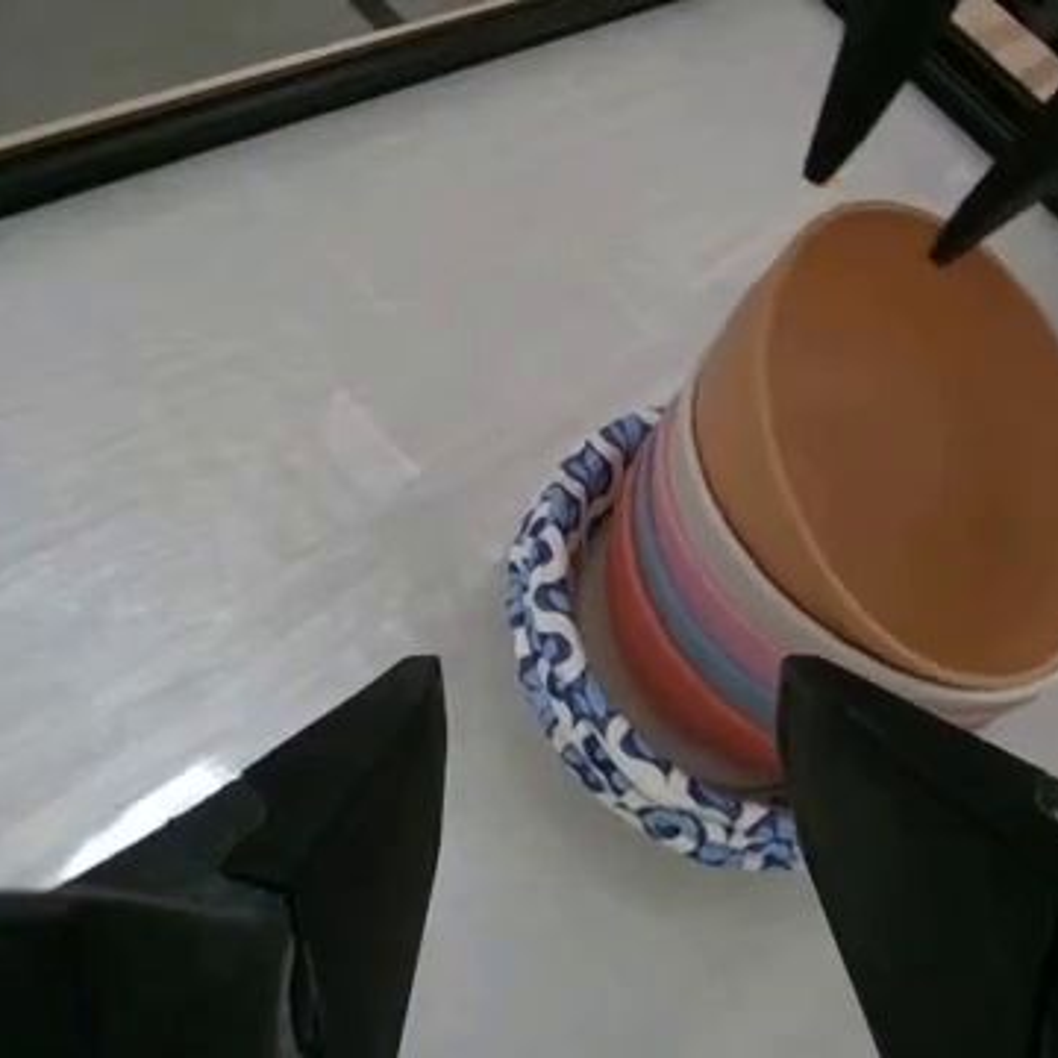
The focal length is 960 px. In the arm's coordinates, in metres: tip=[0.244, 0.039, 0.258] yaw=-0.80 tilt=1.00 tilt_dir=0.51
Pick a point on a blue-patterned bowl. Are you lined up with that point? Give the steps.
Blue-patterned bowl: at (721, 827)
Spot straight below the gripper: (263, 1007)
Gap right in the picture ≈ 0.102 m
Gap up in the picture ≈ 0.036 m
Picture right, in the arm's axes = (cos(yaw), sin(yaw)) = (cos(-0.80), sin(-0.80)) = (0.697, -0.717)
Picture up, in the arm's axes = (-sin(yaw), cos(yaw)) = (0.717, 0.697)
Move = gap right · picture right + gap up · picture up = 0.102 · (0.697, -0.717) + 0.036 · (0.717, 0.697) = (0.097, -0.048) m
Target = tip + move = (0.244, 0.039) + (0.097, -0.048) = (0.341, -0.009) m
Length of the move = √(0.097² + (-0.048)²) = 0.108 m
Lined up (within 0.02 m)? 0.108 ≥ 0.02, so no
